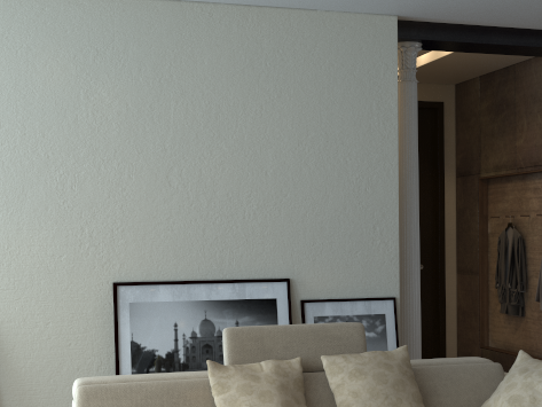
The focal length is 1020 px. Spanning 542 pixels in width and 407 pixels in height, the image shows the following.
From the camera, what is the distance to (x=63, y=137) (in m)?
6.68

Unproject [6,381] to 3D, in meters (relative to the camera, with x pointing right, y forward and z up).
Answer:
(-1.66, 6.54, -1.12)

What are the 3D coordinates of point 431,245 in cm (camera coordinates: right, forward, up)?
(167, 1051, -44)

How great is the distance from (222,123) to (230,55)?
0.46 m

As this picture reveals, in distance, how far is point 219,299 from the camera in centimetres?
684

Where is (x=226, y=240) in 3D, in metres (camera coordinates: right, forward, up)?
(-0.30, 6.91, -0.25)

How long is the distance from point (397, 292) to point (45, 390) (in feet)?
8.10

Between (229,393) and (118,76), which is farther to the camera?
(118,76)

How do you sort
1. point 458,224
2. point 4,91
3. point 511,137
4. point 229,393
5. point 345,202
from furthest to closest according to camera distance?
point 458,224, point 511,137, point 345,202, point 4,91, point 229,393

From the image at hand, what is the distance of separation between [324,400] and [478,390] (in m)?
0.90

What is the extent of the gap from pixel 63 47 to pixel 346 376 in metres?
2.91

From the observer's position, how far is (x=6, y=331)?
6551mm

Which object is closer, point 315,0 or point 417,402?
point 417,402

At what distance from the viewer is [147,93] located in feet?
22.4

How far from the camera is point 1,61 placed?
6.61 metres

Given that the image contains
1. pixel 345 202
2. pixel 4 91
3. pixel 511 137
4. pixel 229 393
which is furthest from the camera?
pixel 511 137

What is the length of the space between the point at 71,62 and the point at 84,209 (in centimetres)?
94

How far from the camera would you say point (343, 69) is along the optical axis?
7155 millimetres

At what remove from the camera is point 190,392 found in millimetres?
5219

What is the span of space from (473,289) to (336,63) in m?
3.80

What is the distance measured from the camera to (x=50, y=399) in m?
6.60

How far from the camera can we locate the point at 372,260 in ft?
23.5
